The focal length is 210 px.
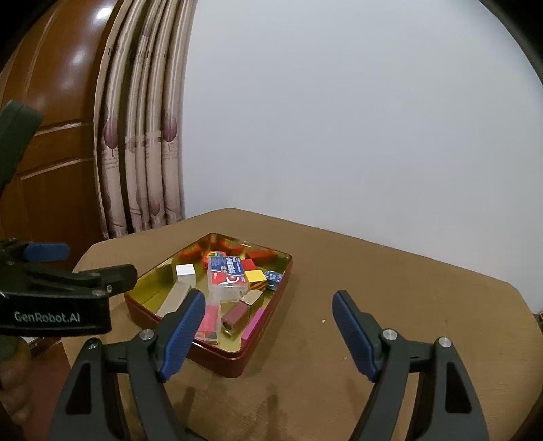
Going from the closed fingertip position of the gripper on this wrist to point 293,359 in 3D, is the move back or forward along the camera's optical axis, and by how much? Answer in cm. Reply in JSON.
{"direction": "forward", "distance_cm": 13.6}

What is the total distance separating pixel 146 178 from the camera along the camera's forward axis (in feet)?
2.761

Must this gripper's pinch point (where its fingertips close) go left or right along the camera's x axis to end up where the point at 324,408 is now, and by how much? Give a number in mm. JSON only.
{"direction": "right", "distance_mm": 68}

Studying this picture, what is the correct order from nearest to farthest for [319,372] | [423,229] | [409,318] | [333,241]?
1. [319,372]
2. [409,318]
3. [423,229]
4. [333,241]

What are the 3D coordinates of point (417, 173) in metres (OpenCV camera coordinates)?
(0.452, -0.186, 0.503)

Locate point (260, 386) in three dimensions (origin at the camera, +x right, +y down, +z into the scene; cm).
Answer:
(-1.2, 19.7, 21.7)

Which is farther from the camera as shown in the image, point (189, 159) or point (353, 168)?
point (189, 159)

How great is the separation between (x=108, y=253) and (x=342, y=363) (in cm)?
54.8

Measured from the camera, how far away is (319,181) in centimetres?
66.5

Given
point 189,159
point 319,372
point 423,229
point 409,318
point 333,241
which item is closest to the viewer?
point 319,372

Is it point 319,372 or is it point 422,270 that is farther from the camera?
point 422,270

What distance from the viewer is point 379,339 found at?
2.88 inches

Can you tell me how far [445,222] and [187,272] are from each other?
28.76 inches

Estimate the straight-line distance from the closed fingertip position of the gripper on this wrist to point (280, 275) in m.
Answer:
0.277

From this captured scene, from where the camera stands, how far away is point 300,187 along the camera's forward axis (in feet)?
2.304

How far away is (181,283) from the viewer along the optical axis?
0.338 meters

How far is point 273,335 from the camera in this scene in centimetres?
30.6

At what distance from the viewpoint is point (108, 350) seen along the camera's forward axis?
0.199ft

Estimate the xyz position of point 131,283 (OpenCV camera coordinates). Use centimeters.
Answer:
(-11.4, 4.0, 14.1)

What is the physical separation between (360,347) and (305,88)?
74.0cm

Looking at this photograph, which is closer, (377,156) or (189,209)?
(377,156)

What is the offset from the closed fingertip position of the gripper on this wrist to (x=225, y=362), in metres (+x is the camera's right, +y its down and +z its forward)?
(-0.053, 0.114, 0.078)

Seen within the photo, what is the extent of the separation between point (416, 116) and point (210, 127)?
31.13 inches

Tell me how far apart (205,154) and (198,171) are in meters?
0.094

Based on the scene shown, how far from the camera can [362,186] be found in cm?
60.4

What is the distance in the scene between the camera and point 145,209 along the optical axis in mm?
887

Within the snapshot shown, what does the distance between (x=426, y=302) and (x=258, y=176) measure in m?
0.699
